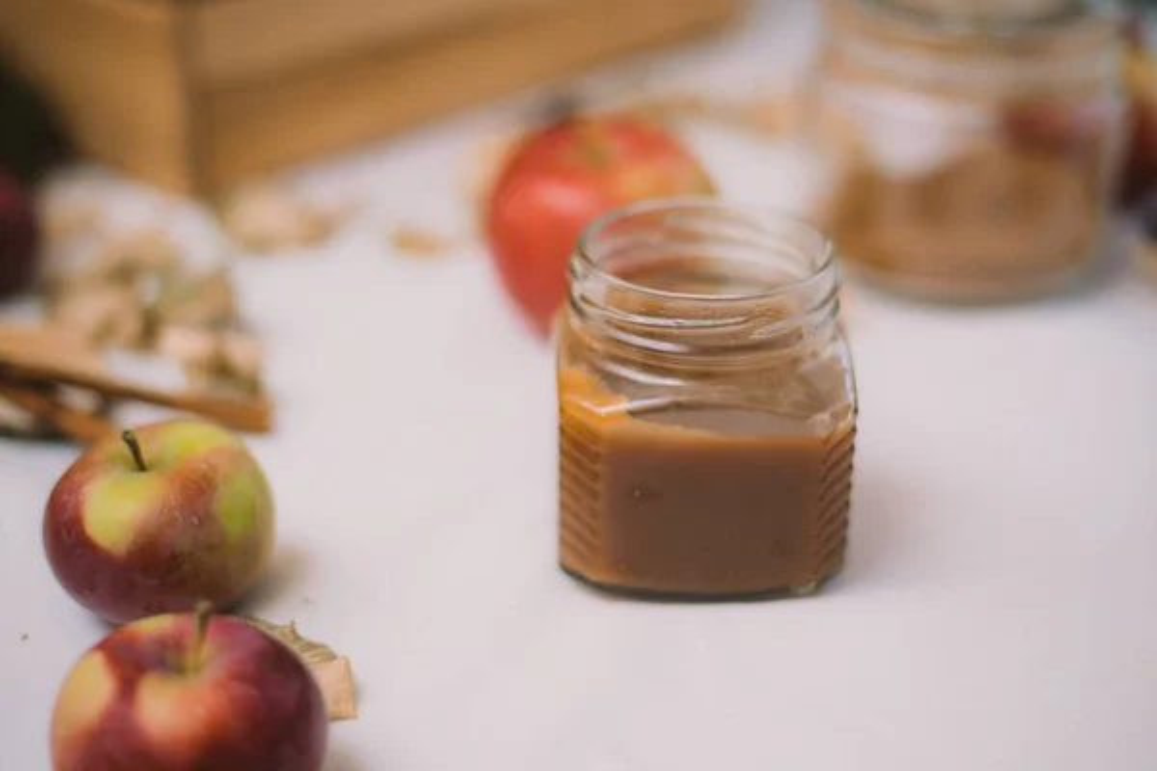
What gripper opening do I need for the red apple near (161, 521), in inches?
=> 2.0 in.
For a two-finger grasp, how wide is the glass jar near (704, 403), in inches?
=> 2.7 in.
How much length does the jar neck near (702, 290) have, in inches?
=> 2.5 in.
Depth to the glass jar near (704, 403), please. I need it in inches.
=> 18.1 in.
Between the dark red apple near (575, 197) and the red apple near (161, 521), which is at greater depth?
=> The dark red apple.
